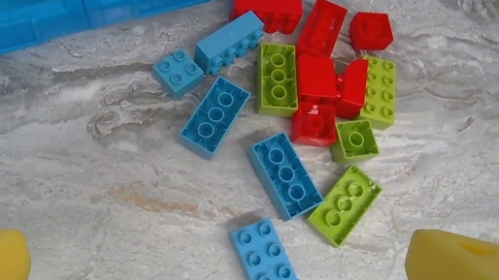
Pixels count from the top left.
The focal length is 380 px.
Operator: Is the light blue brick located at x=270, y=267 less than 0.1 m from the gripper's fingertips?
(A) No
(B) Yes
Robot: A
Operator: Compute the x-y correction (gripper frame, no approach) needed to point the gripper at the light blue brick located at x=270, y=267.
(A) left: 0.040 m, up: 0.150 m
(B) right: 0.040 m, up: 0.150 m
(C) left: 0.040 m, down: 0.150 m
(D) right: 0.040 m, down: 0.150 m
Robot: D
